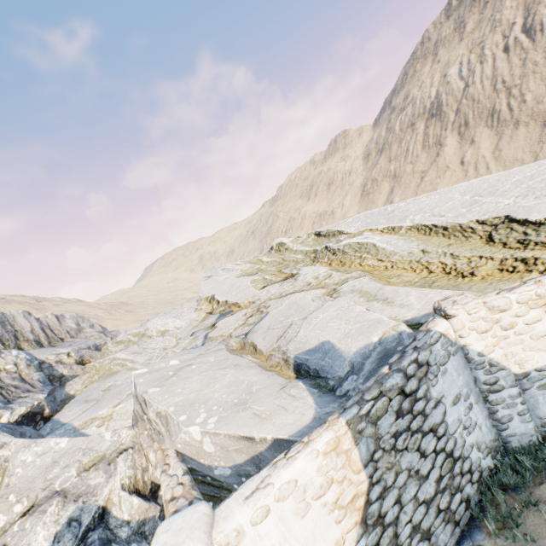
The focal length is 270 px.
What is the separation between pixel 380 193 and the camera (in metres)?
52.7

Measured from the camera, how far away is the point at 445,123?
146 feet

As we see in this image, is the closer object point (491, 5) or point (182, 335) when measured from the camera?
point (182, 335)

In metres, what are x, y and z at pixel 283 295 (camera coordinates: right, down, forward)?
(0.44, 0.94, 11.30)

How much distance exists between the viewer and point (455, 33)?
55.4 m

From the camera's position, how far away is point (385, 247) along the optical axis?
35.4ft

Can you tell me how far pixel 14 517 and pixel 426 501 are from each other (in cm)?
765

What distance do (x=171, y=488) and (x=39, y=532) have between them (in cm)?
311

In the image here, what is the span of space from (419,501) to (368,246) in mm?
8524

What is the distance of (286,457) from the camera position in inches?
149

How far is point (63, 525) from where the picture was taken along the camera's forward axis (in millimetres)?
5113

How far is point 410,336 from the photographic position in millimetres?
5668

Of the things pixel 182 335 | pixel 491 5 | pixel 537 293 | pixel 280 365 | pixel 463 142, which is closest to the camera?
pixel 537 293

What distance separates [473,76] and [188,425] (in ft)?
195

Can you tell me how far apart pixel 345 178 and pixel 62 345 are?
234ft

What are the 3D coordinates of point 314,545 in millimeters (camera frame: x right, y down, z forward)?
(538, 3541, 3547)

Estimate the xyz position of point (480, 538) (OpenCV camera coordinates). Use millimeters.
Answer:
(3392, 4339, 4457)

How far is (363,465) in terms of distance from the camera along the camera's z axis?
13.3ft

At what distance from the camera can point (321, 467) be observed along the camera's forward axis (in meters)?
3.76

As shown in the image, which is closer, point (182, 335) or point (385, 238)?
point (385, 238)

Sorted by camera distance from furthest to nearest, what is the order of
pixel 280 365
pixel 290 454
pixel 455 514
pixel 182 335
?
pixel 182 335
pixel 280 365
pixel 455 514
pixel 290 454

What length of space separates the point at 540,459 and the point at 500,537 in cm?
165
